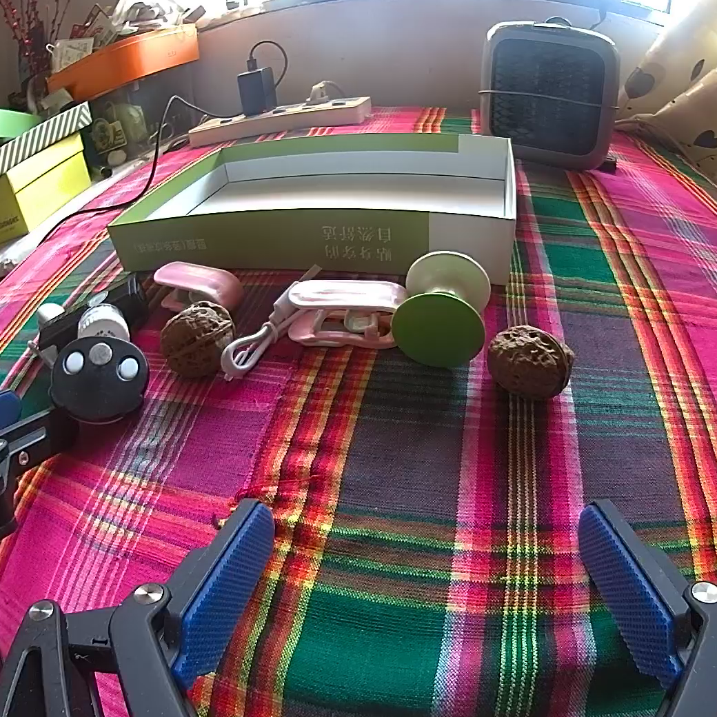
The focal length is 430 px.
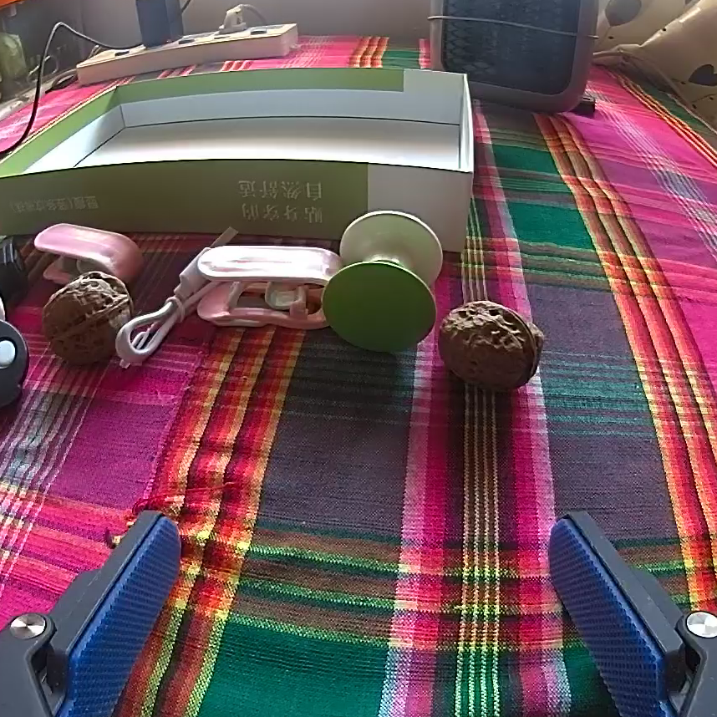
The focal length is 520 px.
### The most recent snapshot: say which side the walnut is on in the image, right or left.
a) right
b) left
a)

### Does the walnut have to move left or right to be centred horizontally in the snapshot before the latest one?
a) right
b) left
b)

